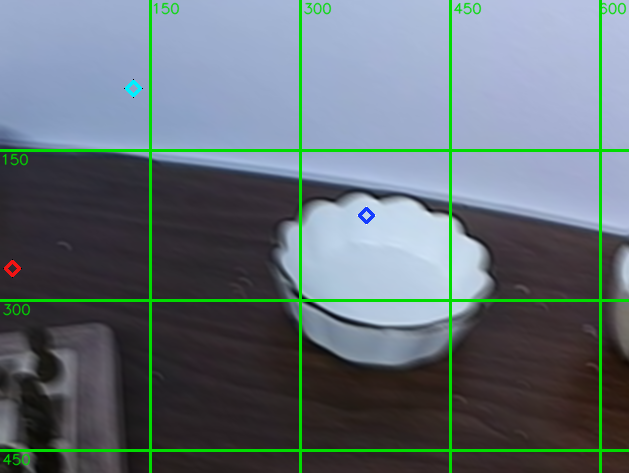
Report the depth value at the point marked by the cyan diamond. 58 cm.
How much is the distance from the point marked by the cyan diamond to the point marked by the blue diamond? 26 cm.
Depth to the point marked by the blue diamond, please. 47 cm.
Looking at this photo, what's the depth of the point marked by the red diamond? 45 cm.
